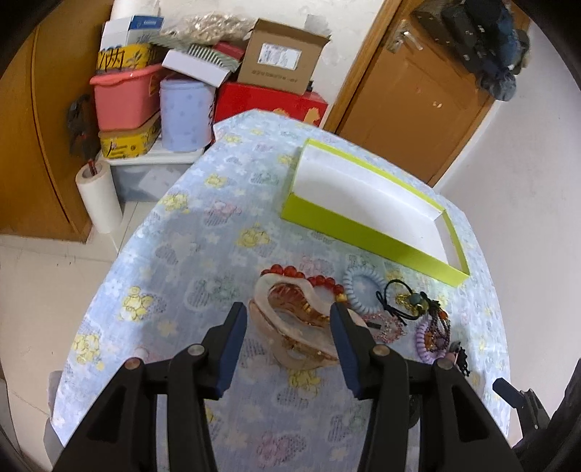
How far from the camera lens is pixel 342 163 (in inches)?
12.55

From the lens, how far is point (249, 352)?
5.68 inches

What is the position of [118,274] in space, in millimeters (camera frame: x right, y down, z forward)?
(-136, 20, 140)

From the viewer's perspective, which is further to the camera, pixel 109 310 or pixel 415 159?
pixel 415 159

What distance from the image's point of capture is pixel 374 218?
28.3 centimetres

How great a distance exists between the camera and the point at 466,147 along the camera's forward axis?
0.988m

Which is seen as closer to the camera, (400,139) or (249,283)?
(249,283)

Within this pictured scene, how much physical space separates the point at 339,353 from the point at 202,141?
0.784 m

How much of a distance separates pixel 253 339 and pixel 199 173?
0.622 ft

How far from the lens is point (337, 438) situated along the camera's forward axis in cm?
11.8

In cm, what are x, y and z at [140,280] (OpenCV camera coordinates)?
(-11.5, 2.5, 14.6)

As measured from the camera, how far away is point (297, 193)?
0.262 meters

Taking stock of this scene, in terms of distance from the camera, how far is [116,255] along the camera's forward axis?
620mm

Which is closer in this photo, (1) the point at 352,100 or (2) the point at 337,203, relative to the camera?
(2) the point at 337,203

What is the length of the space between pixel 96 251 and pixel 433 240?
3.195 feet

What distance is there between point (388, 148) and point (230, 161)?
105.7 centimetres

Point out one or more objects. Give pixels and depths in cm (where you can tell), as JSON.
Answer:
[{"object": "wooden cabinet", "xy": [43, 120]}, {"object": "pink tub", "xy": [125, 96], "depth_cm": 41.5}]

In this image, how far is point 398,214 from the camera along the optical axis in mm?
313
